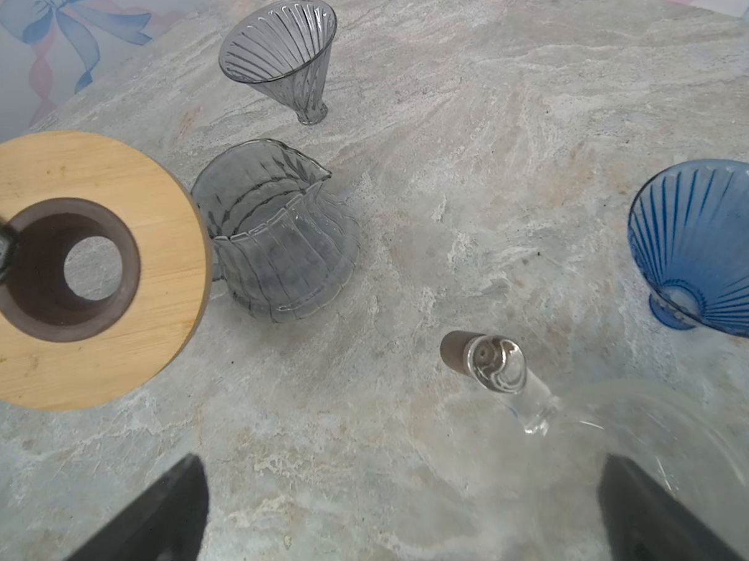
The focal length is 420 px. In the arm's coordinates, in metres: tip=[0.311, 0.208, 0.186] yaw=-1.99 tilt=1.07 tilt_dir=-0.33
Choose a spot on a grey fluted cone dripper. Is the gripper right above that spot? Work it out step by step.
Grey fluted cone dripper: at (277, 46)
Where the gripper would land: (451, 516)
Error right in the picture ~ -0.140 m
Error up in the picture ~ 0.365 m
Picture right, in the arm's axes = (cos(yaw), sin(yaw)) = (cos(-1.99), sin(-1.99)) = (-0.407, -0.913)
Picture up, in the arm's axes = (-sin(yaw), cos(yaw)) = (0.913, -0.407)
Move = error right * picture right + error up * picture up = -0.140 * (-0.407, -0.913) + 0.365 * (0.913, -0.407) = (0.390, -0.021) m
Goal = tip + move = (0.311, 0.208) + (0.390, -0.021) = (0.701, 0.187) m
Length of the move = sqrt(0.390**2 + (-0.021)**2) = 0.391 m
Lined up (within 0.02 m)? 0.391 >= 0.02, so no
